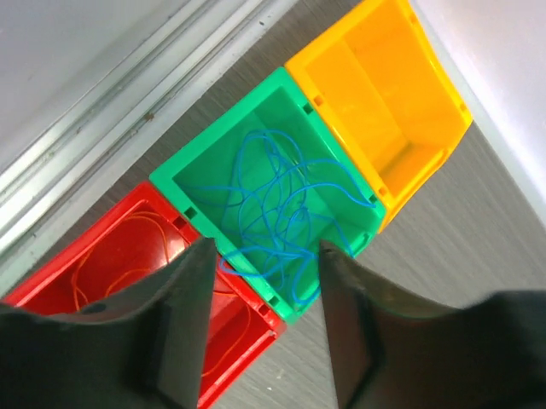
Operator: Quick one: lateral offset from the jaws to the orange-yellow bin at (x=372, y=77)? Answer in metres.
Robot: For the orange-yellow bin at (x=372, y=77): 0.105 m right.
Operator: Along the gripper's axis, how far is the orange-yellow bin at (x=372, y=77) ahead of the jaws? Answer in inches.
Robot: Close to 9.2 in.
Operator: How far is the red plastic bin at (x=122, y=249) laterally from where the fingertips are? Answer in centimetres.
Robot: Close to 12.2 cm left.
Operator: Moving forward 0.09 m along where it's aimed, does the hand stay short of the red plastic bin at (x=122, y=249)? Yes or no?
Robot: no
